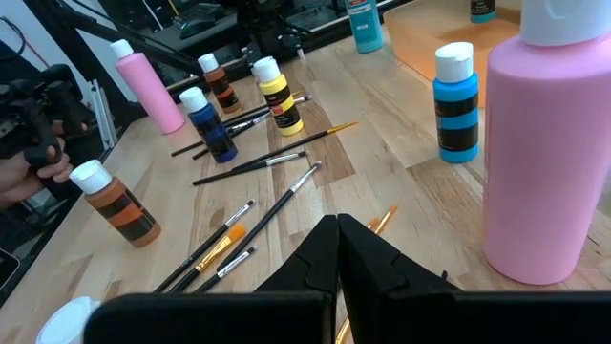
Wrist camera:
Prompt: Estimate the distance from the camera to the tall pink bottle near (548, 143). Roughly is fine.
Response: About 0.13 meters.

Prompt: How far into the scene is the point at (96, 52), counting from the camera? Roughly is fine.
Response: About 0.62 meters.

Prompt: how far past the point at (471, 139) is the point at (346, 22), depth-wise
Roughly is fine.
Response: About 0.44 meters.

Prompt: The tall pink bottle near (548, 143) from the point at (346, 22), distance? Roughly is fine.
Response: About 0.67 meters.

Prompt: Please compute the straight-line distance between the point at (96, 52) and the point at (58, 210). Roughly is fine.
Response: About 0.35 meters.

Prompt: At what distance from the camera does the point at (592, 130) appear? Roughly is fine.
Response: About 0.12 meters.

